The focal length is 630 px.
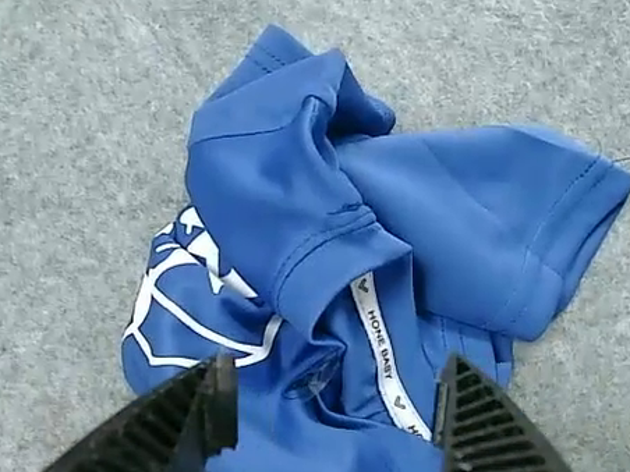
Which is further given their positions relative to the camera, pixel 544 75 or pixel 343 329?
pixel 544 75

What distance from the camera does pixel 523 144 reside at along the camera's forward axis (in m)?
0.271

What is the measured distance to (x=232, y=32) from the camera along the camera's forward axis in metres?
0.302

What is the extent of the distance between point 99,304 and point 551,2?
0.831 feet

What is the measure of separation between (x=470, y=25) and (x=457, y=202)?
10.3 centimetres

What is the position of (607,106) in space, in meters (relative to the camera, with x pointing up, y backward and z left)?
(0.059, -0.305, -0.133)

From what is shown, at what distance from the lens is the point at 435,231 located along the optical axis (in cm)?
25.0

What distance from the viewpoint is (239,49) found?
0.301m

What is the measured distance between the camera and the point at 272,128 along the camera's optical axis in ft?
0.736

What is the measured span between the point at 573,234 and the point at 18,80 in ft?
0.830

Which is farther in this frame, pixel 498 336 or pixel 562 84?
pixel 562 84

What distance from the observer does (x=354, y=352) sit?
0.223 meters

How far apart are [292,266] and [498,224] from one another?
0.096 m

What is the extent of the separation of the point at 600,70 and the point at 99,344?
0.258 meters

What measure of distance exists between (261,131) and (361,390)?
0.320 ft

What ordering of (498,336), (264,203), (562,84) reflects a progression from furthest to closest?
(562,84)
(498,336)
(264,203)

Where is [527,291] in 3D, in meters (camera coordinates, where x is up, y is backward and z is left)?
(-0.022, -0.255, -0.082)

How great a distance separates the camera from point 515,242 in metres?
0.261

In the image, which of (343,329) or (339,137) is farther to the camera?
(339,137)

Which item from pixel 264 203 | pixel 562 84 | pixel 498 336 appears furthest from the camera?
pixel 562 84

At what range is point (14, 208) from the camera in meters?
0.269

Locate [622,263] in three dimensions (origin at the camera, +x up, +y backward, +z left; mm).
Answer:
(-12, -285, -131)

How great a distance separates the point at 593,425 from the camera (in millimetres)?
265
